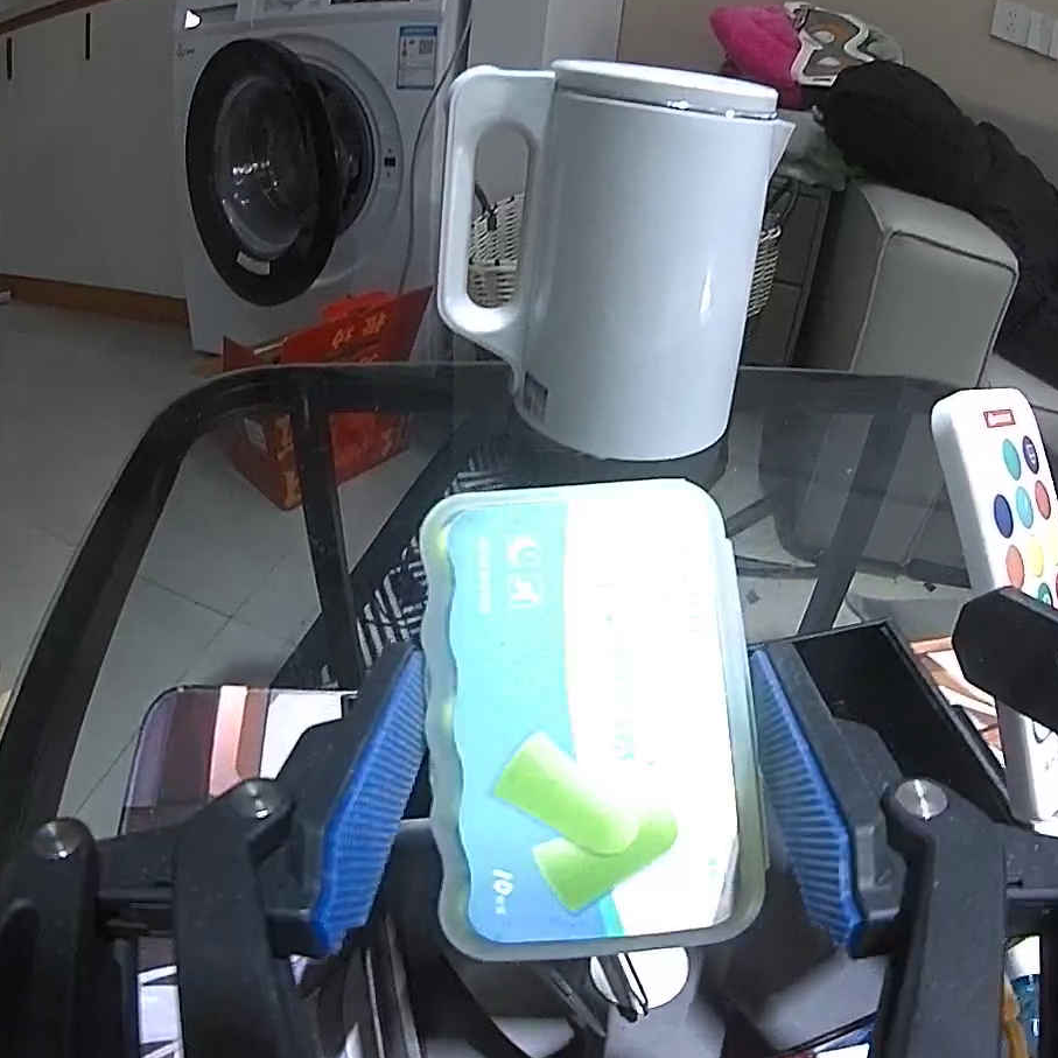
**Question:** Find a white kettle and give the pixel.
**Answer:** column 615, row 257

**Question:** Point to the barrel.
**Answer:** I can't find the barrel in this picture.

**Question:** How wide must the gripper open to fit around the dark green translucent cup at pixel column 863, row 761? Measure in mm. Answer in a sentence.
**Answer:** The camera can't see the dark green translucent cup from here.

